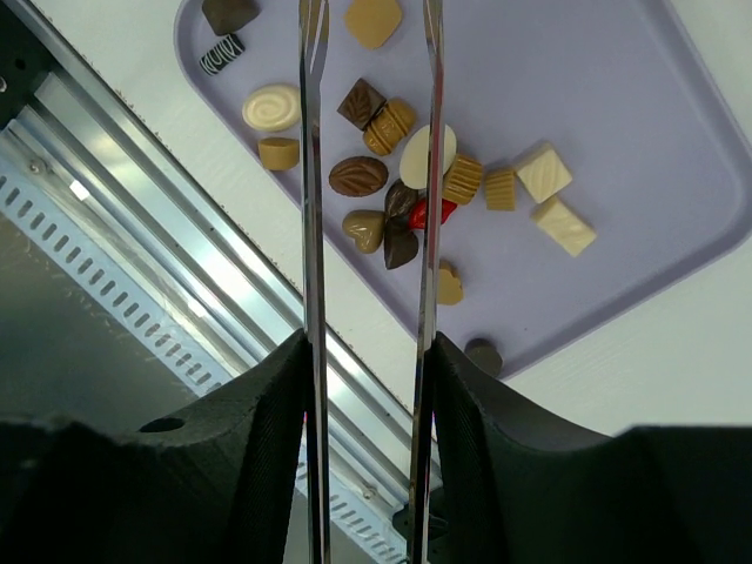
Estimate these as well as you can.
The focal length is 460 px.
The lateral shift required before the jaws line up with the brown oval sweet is 0.4 inches left.
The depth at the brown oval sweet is 10.7 inches.
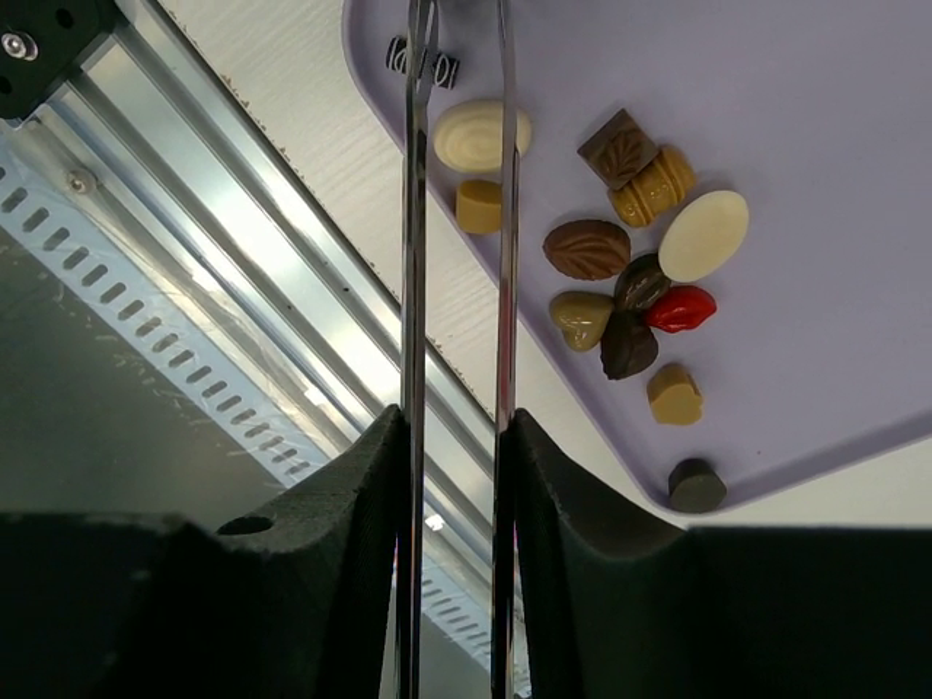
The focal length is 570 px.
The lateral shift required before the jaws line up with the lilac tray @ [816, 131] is 5.3 inches right.
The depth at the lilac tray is 8.5 inches.
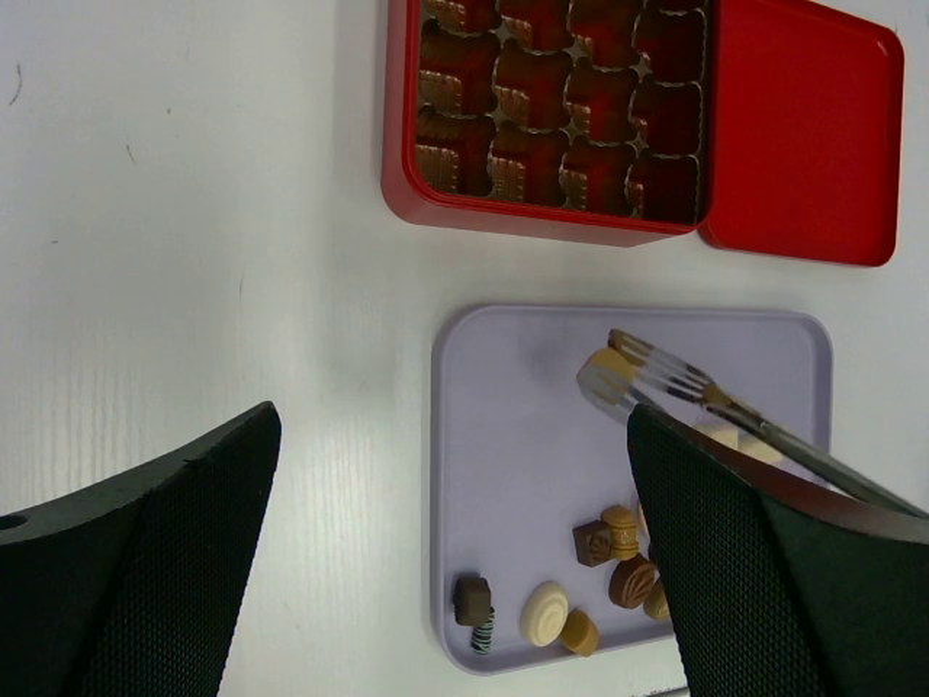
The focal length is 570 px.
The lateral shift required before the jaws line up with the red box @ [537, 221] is 1.7 inches right.
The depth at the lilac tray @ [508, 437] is 13.7 inches.
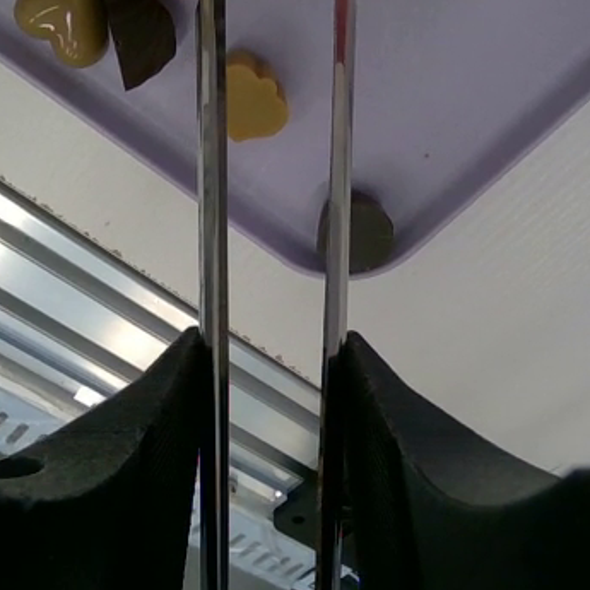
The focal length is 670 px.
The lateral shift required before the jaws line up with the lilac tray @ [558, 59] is 3.7 inches right.
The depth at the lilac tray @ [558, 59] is 8.7 inches.
